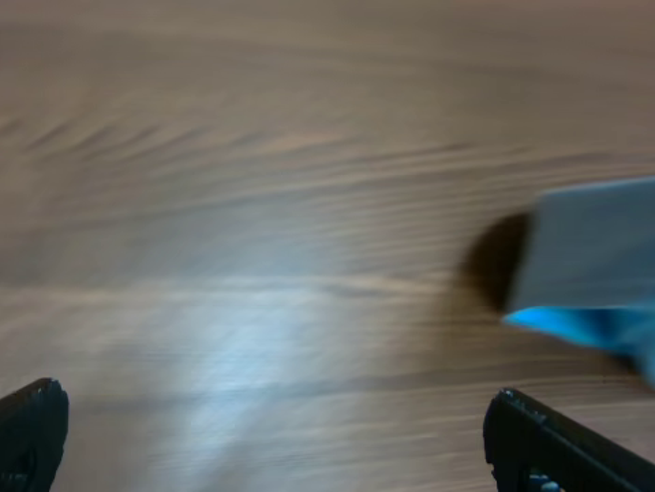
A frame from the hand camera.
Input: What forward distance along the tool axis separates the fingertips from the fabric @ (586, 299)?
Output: 18.1 cm forward.
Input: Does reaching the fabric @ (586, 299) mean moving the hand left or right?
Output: The fabric @ (586, 299)? right.
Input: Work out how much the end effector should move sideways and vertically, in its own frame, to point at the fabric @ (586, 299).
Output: The gripper should go 20.7 cm right and 9.1 cm down.
